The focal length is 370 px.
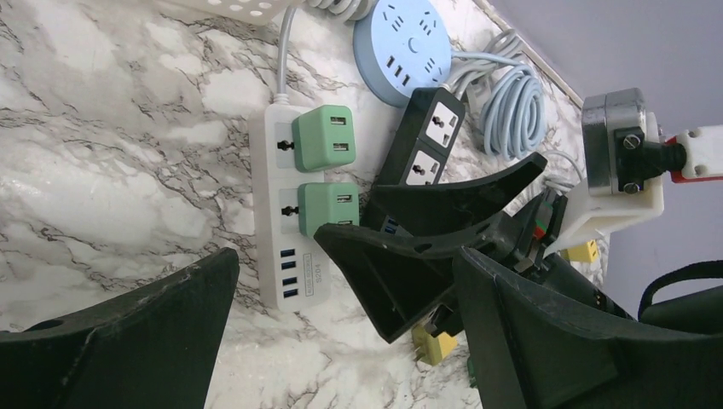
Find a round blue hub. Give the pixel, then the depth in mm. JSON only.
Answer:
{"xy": [401, 39], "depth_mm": 355}

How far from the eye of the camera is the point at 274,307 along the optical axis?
283 millimetres

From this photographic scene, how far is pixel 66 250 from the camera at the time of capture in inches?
8.71

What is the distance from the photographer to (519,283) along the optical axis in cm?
10.4

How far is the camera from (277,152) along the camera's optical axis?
0.900ft

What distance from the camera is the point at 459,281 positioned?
142mm

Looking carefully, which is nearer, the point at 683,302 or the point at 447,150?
the point at 683,302

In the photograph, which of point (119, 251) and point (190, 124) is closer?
point (119, 251)

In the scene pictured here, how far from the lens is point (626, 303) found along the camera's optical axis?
2.578 feet

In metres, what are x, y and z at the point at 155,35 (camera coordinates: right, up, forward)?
(-0.143, 0.119, 0.250)

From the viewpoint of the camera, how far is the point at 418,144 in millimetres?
343

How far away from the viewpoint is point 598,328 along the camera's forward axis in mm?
69

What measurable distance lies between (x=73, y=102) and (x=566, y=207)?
0.291 metres

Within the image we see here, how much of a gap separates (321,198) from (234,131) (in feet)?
0.305

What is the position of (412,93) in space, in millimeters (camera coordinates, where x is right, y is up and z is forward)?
(46, 114, 365)

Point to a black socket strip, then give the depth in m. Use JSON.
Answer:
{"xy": [430, 140], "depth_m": 0.350}

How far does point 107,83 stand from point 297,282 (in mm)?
185

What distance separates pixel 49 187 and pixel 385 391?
340 millimetres

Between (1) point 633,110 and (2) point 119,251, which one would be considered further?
(2) point 119,251
